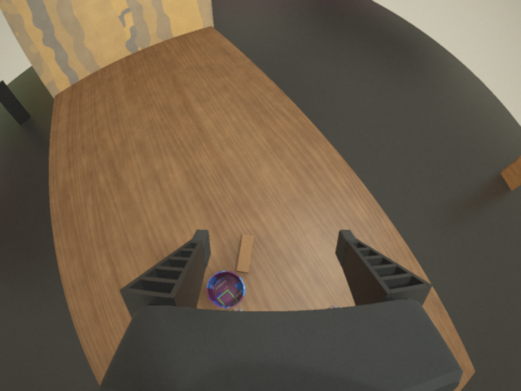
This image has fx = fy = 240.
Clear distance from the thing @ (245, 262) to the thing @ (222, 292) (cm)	1 cm
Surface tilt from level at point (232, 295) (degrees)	0 degrees
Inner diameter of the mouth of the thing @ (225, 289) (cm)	7 cm
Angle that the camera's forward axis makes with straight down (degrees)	26 degrees
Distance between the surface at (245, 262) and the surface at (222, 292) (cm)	8 cm
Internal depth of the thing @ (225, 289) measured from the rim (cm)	5 cm
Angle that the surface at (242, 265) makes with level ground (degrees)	0 degrees
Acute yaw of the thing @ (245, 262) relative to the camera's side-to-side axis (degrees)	82 degrees
